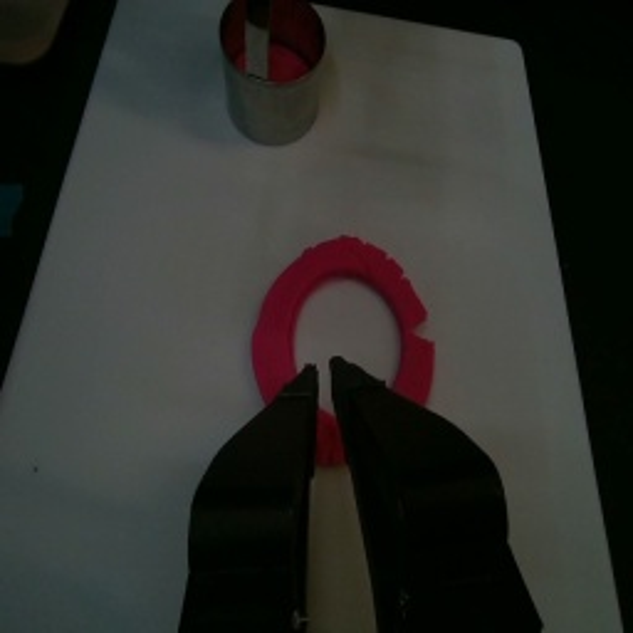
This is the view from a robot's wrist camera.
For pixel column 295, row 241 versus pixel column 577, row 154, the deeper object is pixel column 577, row 154.
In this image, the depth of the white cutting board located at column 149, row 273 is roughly 18.5 cm.
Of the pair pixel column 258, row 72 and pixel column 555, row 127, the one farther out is pixel column 555, row 127.
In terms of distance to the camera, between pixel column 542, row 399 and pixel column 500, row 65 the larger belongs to pixel column 500, row 65.
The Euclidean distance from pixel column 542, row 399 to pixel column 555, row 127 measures 13.6 cm.
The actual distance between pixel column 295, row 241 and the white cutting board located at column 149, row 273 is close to 7.2 cm.
